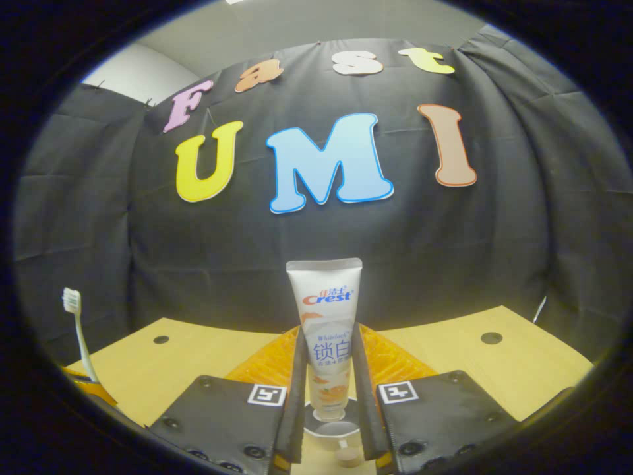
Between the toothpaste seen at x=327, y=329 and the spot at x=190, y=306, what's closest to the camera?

toothpaste seen at x=327, y=329

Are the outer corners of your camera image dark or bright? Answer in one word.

Dark

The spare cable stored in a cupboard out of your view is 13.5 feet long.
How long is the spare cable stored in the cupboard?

The spare cable is 13.5 feet long.

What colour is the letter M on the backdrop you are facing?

The letter M is blue.

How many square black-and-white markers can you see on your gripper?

I can see two square black-and-white markers on my gripper.

